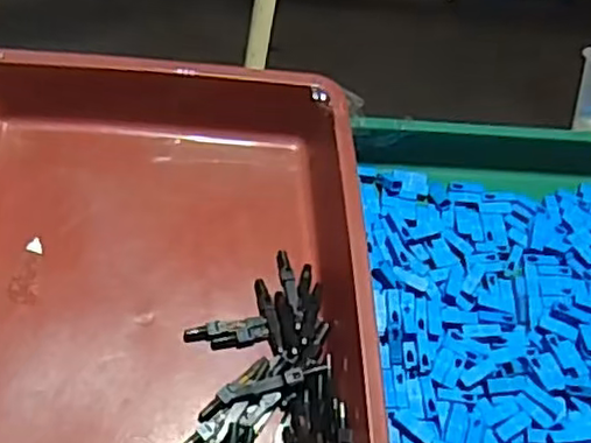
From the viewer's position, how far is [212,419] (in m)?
0.431

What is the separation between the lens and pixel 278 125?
554 mm

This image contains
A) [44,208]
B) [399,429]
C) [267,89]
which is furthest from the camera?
[267,89]

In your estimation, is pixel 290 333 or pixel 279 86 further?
pixel 279 86

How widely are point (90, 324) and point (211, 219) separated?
116 mm

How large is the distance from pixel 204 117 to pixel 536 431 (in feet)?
1.035

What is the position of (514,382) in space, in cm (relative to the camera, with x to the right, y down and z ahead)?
(13.4, 10.1, 47.1)

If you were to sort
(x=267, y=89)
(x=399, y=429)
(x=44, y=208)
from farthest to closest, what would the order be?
1. (x=267, y=89)
2. (x=44, y=208)
3. (x=399, y=429)

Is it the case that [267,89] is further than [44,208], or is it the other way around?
[267,89]

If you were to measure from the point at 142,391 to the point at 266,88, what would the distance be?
0.771ft

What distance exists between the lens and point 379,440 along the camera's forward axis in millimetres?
403

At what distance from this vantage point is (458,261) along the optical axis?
0.522 m

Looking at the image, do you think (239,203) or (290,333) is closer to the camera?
(290,333)

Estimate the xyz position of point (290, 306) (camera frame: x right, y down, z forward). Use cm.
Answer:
(-0.4, 5.5, 47.6)

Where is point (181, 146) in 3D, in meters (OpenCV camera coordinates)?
(-0.086, -0.055, 0.550)

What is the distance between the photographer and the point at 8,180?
49.5 cm

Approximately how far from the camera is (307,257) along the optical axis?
50.6cm

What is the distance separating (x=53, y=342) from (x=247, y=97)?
22.7cm

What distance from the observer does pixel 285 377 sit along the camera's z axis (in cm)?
43.4

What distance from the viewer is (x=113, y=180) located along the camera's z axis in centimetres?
52.1

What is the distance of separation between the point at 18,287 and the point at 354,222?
217mm

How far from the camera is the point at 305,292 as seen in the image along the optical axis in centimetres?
48.6

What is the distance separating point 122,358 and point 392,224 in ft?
0.680
